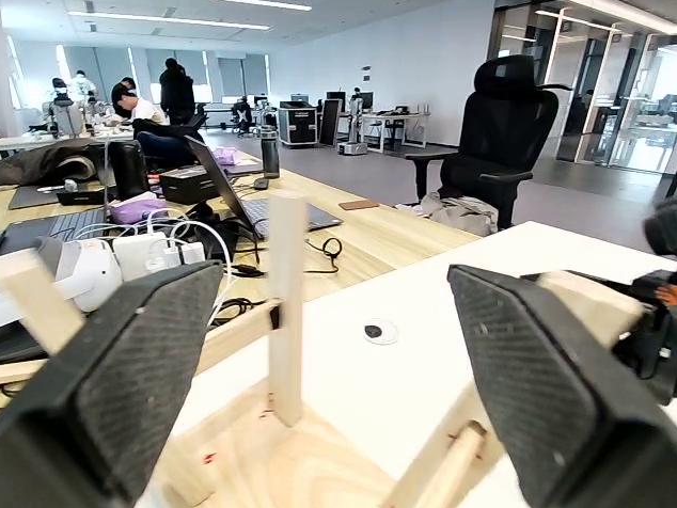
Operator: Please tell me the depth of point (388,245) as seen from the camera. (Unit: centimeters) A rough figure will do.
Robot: Around 67 cm.
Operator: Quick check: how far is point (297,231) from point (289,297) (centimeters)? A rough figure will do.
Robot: About 5 cm.
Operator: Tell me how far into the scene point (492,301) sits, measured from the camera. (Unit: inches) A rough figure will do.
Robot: Depth: 3 in.
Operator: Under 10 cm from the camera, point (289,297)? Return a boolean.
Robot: false
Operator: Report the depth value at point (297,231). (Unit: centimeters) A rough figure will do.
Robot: I'd say 22 cm.
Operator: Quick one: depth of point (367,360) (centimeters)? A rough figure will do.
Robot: Somewhere near 38 cm.
